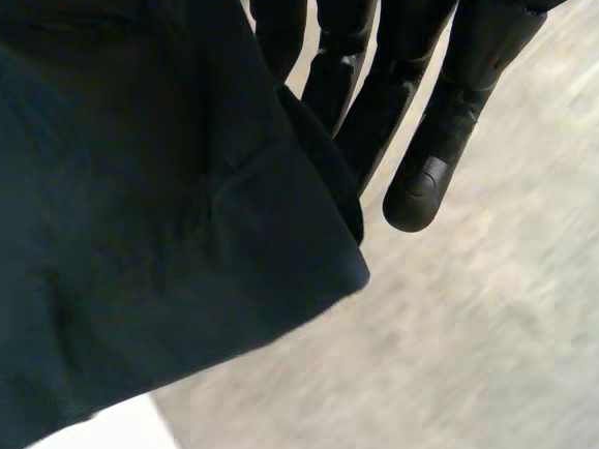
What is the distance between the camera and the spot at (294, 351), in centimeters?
Around 68.2 centimeters

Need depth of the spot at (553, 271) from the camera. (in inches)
Around 24.1 inches

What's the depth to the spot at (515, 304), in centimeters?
Around 61.4 centimeters

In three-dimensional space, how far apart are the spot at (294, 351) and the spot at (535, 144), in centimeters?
Around 52.0 centimeters

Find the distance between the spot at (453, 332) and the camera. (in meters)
Around 0.626 meters

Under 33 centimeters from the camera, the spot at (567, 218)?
No

